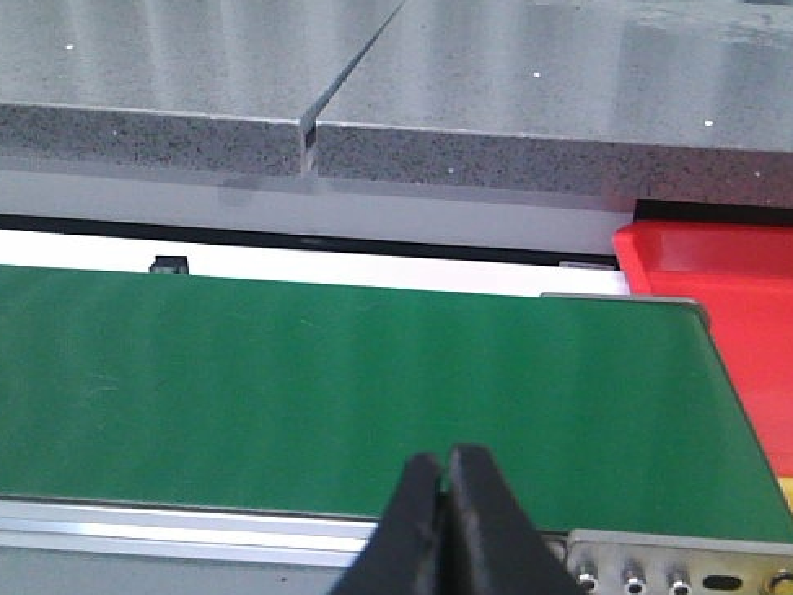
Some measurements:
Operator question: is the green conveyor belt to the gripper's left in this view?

yep

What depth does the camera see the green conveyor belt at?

305 millimeters

